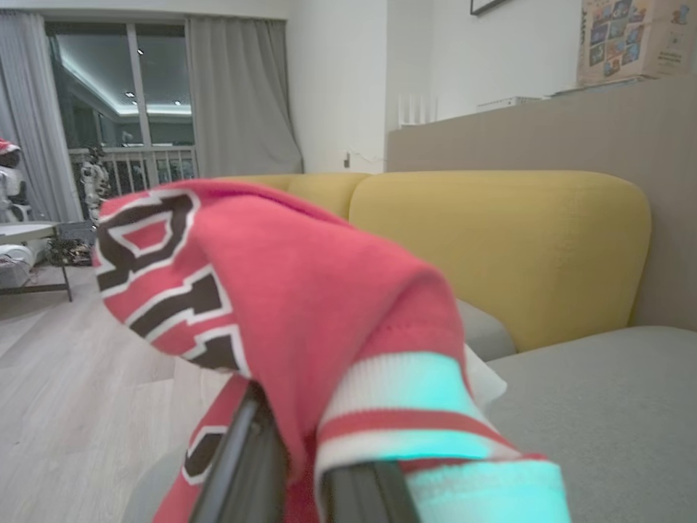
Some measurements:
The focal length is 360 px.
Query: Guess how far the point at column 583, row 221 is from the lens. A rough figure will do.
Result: approximately 84 centimeters
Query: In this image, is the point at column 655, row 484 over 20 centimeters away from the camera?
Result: yes
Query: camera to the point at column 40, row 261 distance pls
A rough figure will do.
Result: approximately 281 centimeters
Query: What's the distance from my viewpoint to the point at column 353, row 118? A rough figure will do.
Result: approximately 245 centimeters
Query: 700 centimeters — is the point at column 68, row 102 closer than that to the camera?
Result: yes
